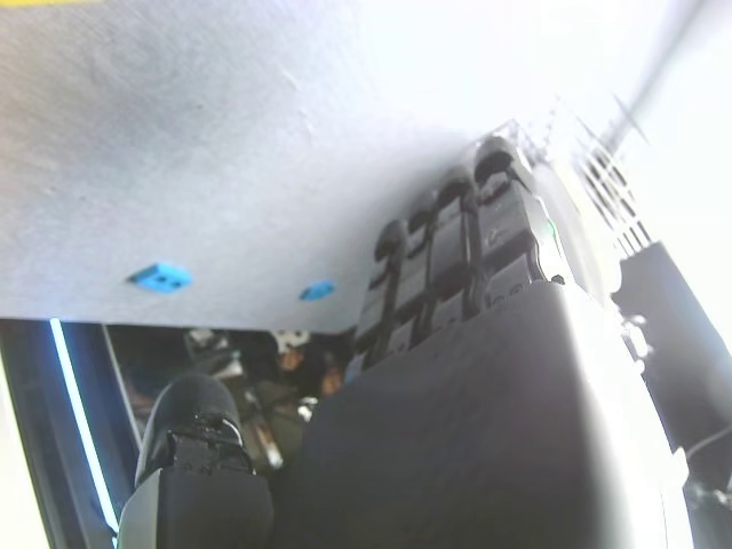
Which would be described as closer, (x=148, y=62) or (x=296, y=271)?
(x=148, y=62)

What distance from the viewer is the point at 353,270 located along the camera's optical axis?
53.9cm

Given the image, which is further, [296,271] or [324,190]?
[296,271]

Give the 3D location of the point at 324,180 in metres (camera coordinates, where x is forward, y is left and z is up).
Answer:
(0.300, 0.054, 0.090)

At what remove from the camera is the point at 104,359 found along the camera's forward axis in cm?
55.6

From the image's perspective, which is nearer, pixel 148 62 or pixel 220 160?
pixel 148 62

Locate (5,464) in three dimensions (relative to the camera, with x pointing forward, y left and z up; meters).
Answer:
(0.395, 0.422, -0.189)

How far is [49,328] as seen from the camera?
1.645ft

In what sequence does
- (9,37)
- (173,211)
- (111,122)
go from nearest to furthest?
(9,37), (111,122), (173,211)

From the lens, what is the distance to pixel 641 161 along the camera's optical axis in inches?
19.58

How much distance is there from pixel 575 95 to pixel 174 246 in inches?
15.18

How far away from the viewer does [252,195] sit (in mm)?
277

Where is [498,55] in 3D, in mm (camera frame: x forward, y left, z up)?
(259, -74, 164)

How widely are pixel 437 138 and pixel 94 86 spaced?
0.24 m

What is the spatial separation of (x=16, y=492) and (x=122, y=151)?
44.2 centimetres

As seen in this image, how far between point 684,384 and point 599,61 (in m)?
0.53

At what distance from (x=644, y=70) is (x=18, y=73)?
19.21 inches

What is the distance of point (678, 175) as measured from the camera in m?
0.47

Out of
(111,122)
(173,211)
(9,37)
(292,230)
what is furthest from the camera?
(292,230)

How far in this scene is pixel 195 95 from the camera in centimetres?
18.2

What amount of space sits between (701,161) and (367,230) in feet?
1.29

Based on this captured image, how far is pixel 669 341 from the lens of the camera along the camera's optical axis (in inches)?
23.73

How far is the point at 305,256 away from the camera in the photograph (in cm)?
42.3
